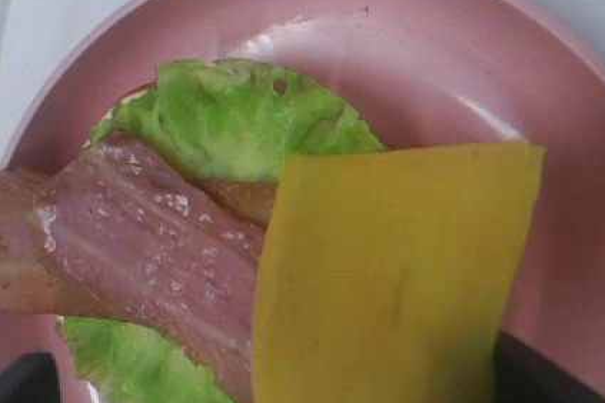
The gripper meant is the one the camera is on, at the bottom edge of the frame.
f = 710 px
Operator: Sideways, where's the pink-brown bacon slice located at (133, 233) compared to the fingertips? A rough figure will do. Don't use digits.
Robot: three centimetres to the left
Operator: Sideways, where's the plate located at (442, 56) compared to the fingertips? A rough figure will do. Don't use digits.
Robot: six centimetres to the right
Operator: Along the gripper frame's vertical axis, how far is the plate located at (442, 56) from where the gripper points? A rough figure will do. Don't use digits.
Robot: four centimetres up
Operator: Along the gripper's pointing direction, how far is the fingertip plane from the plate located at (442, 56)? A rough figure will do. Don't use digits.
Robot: ten centimetres
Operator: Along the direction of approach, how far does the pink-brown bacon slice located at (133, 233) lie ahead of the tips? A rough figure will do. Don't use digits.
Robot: nine centimetres
